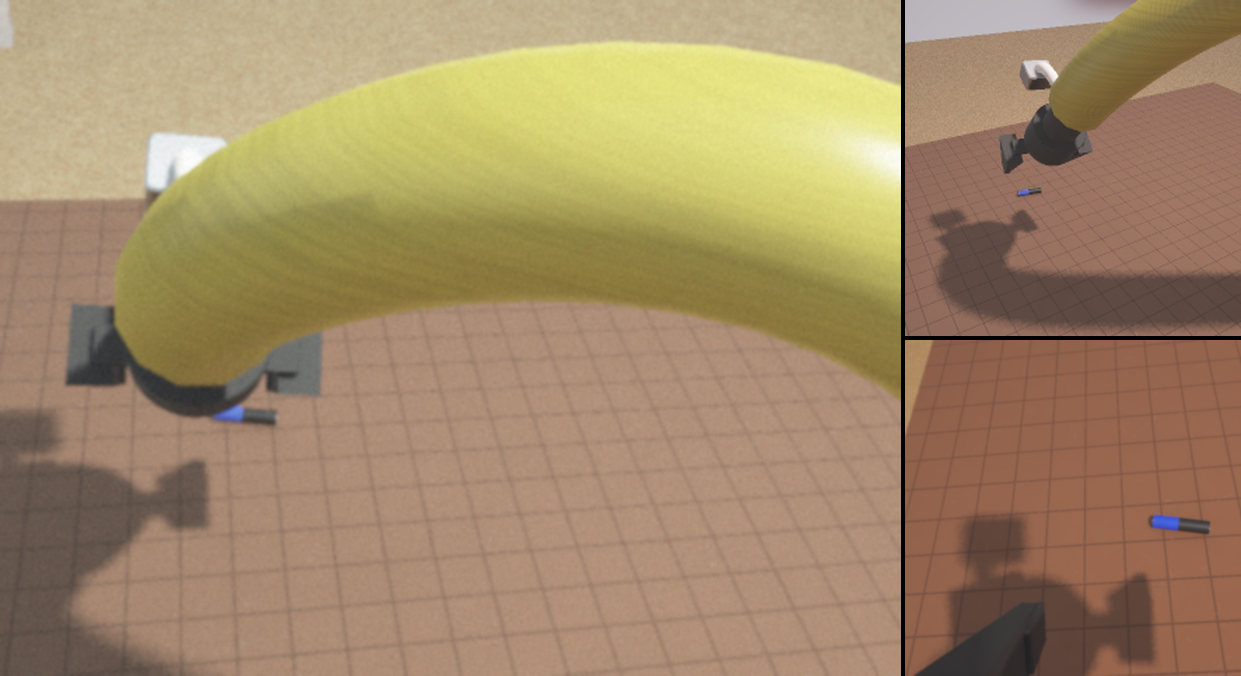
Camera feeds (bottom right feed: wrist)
<question>How far do I shift left or right to line up with the battery at (1181, 524)?</question>
<answer>Right 3.5 cm</answer>
<question>What is the projected distance from the fingertips to the battery at (1181, 524) along the approach direction?</question>
<answer>Roughly 13.7 cm</answer>
